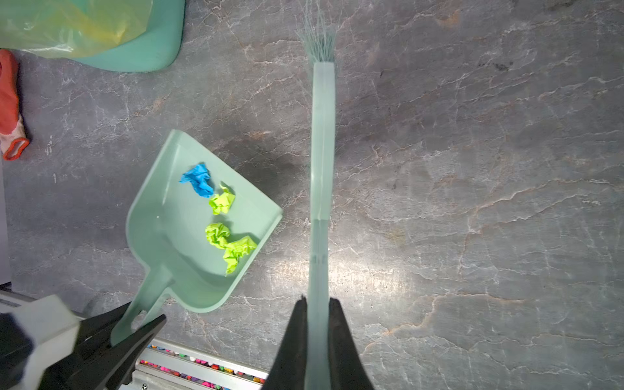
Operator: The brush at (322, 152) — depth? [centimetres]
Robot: approx. 9.2 centimetres
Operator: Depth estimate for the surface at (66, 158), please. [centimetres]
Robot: approx. 38.5 centimetres
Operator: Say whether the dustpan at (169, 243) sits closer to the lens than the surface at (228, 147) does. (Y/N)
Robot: Y
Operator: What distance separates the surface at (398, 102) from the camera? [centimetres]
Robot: approx. 23.3 centimetres
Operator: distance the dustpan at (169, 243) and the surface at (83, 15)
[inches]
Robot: approx. 8.4 inches
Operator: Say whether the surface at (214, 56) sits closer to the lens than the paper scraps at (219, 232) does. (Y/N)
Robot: N
